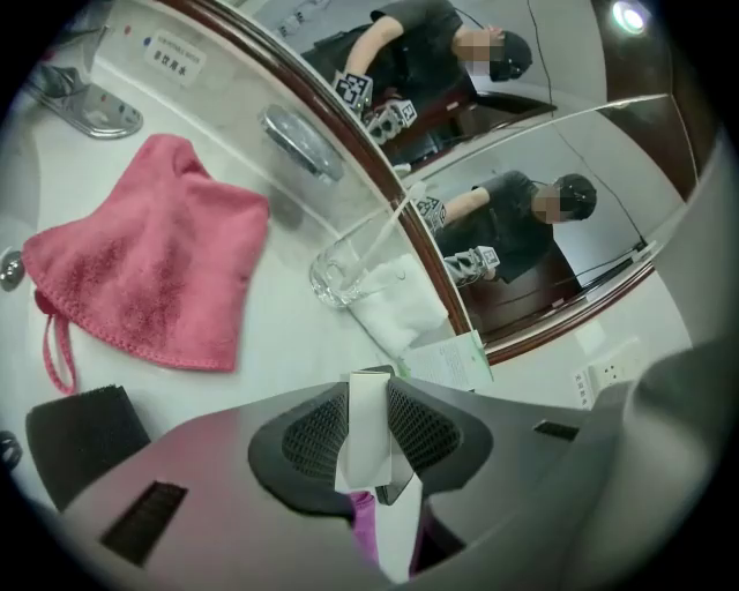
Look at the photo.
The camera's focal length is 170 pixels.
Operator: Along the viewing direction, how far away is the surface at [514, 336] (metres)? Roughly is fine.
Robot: 0.30 m
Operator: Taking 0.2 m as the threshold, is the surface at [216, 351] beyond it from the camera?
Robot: no
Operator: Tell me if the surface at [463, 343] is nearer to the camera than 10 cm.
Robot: no
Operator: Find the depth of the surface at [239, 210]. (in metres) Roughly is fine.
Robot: 0.12 m
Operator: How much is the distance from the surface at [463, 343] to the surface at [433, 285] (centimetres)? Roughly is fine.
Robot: 11 cm
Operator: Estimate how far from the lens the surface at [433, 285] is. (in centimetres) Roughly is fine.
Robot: 28 cm
